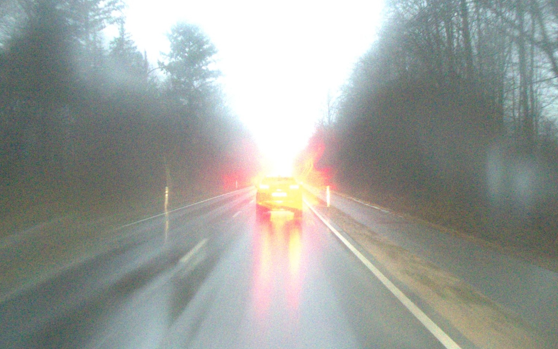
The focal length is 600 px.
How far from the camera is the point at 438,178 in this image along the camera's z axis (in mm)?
34128

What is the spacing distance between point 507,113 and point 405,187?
1735cm

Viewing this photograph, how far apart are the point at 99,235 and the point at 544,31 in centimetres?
1718

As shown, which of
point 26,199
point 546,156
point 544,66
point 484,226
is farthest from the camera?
point 26,199

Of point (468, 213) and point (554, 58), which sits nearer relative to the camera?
point (554, 58)

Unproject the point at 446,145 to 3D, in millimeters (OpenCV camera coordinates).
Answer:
(9886, -1642, 35428)

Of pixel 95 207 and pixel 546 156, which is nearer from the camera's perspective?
pixel 546 156

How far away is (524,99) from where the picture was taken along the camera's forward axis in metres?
27.4

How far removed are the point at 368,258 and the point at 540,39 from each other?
48.2ft

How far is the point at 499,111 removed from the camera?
27.6 m

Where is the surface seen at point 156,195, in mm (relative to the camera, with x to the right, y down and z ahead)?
(-6528, 1091, 32263)

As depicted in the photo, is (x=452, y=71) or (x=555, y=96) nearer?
(x=555, y=96)

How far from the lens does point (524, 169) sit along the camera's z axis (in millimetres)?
27747

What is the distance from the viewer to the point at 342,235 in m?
16.3

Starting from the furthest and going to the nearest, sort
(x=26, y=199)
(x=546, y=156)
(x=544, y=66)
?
(x=26, y=199)
(x=544, y=66)
(x=546, y=156)

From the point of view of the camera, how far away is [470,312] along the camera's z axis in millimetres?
7172

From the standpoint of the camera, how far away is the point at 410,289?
810 centimetres

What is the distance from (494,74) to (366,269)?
65.1ft

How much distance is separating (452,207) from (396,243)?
19381 mm

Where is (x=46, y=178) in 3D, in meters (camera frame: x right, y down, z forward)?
(-15.67, 0.26, 41.09)

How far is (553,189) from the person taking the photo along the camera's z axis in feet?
64.7

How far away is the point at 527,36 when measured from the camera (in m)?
22.1

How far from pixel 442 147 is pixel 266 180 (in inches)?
804
